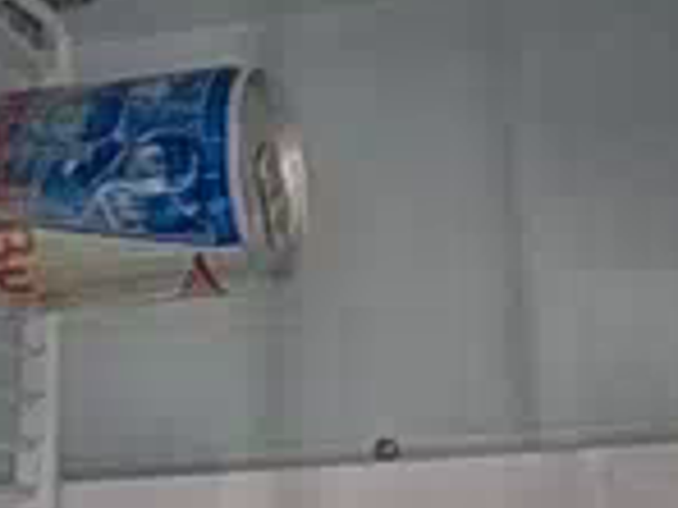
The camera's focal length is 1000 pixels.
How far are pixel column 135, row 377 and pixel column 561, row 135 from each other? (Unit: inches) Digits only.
7.6
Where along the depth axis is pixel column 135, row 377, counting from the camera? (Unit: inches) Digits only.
15.9
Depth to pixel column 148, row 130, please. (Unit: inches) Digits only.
8.4
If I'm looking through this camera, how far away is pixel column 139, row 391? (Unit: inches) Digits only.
15.8
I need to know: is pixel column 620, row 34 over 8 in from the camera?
yes
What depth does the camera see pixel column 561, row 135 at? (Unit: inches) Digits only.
15.1
